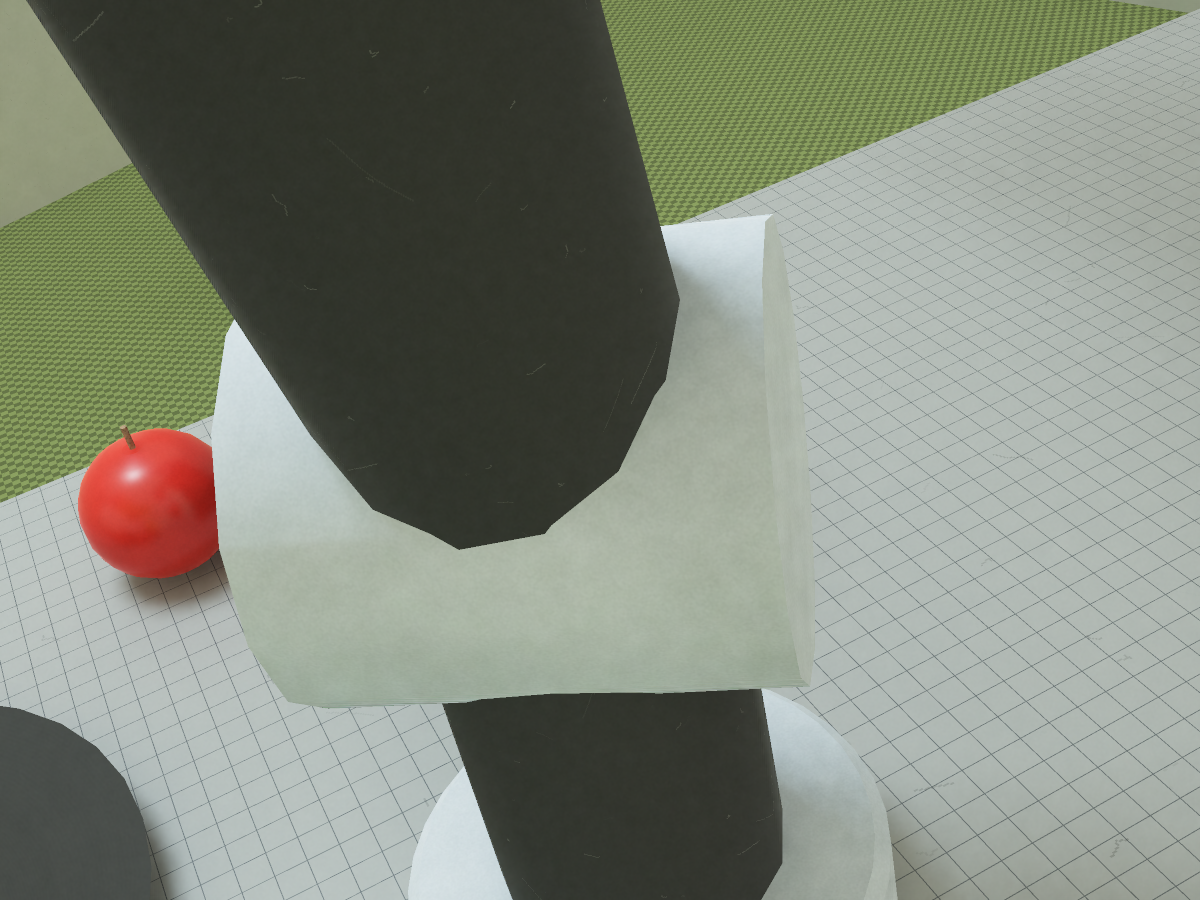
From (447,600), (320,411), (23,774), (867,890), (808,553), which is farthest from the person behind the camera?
(23,774)

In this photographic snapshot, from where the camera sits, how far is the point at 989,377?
24.33 inches

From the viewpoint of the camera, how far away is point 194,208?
225 mm

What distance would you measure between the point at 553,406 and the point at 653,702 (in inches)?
3.86

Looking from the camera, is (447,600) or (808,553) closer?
(447,600)

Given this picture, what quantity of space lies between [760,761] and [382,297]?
193 mm

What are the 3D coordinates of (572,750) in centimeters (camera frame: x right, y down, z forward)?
(-0.6, 6.7, 34.0)

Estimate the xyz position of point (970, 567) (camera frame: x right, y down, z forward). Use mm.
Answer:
(130, 41, 532)

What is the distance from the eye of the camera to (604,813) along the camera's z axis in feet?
1.159

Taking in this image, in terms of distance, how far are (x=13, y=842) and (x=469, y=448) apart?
0.316 m

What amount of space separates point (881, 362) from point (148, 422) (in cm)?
158.3

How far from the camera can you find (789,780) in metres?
0.427

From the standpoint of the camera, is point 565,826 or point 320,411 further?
point 565,826

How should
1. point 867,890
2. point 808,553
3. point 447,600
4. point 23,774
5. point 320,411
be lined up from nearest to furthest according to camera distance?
point 320,411 → point 447,600 → point 808,553 → point 867,890 → point 23,774

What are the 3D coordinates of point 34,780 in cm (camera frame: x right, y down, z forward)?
(-19.2, 11.2, 51.5)

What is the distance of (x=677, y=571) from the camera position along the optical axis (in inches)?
11.42

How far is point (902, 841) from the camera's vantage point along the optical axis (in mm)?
446

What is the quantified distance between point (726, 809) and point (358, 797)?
173 mm

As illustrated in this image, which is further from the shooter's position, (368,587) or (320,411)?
(368,587)

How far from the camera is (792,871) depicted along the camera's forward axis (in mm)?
402

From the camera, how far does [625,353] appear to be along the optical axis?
0.888 ft

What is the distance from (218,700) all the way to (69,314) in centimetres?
194.2

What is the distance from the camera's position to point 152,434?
0.598m
